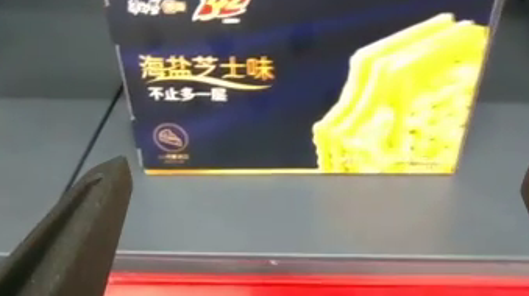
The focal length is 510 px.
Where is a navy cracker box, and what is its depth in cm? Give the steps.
Location: (301, 44)
Endpoints: (118, 56), (483, 58)
Size in pixels = √((483 − 118)² + (58 − 56)²) = 365 px
Real size ≈ 16.6 cm
Distance from the camera = focal length × real size / size in pixels = 510 × 16.6 / 365 = 23.2 cm
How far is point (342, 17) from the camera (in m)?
0.217
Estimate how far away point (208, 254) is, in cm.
22.7
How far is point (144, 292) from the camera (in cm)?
22.4
